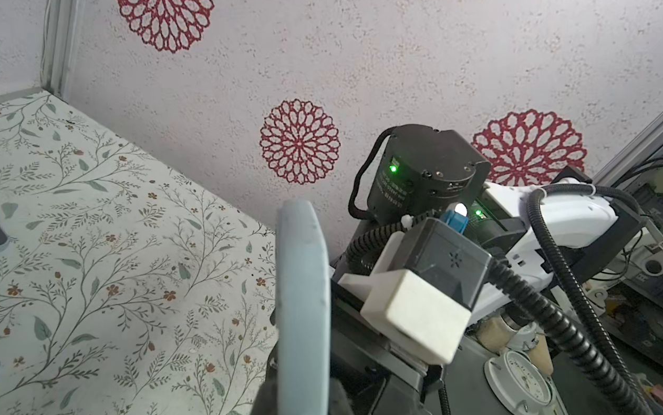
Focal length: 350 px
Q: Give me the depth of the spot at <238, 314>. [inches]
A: 21.6 in
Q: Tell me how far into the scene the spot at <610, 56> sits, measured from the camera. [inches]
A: 23.7 in
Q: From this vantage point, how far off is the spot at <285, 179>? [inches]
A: 30.3 in
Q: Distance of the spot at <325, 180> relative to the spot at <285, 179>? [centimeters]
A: 9.0 cm
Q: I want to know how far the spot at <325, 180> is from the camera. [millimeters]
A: 760 mm
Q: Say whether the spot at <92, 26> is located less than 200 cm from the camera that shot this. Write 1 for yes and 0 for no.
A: 1
